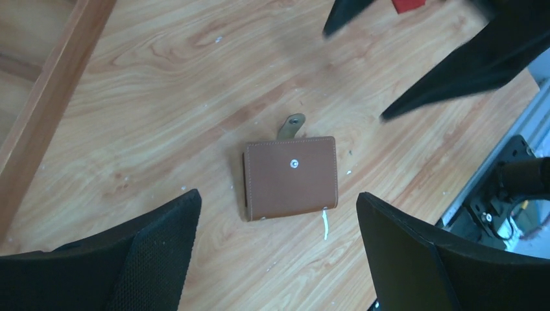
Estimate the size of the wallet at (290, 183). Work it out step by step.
Physical size ≈ 8.0 cm
Edge pixels: (287, 138), (293, 214)
Apparent size = √((293 - 287)² + (214 - 138)²) = 76 px
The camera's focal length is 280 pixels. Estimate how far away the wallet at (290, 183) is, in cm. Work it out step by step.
Depth = focal length · physical size / apparent size = 280 · 8.0 / 76 = 29.5 cm
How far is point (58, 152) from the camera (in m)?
0.239
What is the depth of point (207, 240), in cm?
27.2
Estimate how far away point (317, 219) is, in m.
0.320
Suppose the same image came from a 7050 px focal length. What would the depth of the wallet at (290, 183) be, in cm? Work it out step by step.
Depth = focal length · physical size / apparent size = 7050 · 8.0 / 76 = 742.1 cm
